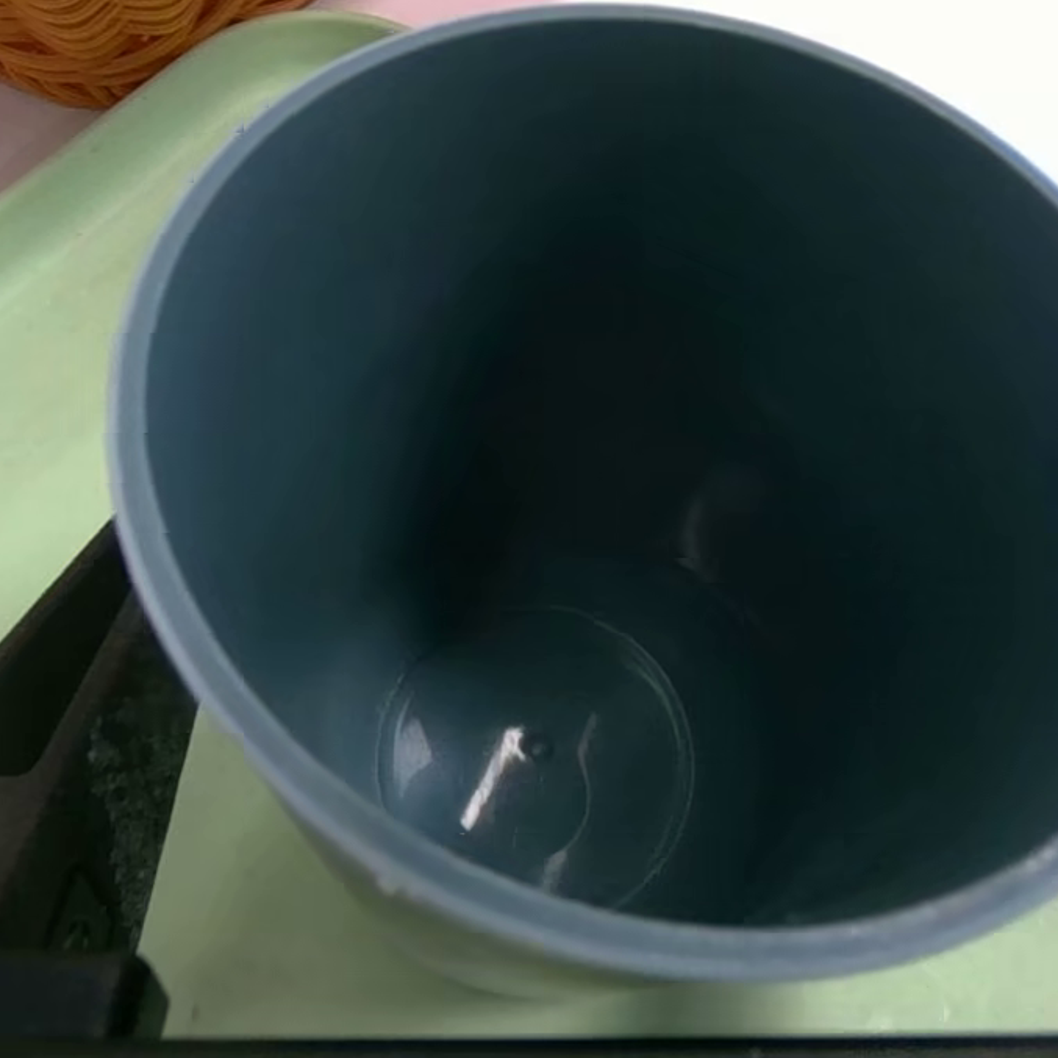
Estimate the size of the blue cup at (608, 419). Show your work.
Real span ≈ 7.1 cm
Edge pixels: (326, 70), (1014, 919)
Span in the image = √((1014 − 326)² + (919 − 70)²) = 1093 px
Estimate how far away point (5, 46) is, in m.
0.203
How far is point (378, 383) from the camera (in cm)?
10.3
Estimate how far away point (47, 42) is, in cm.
19.6
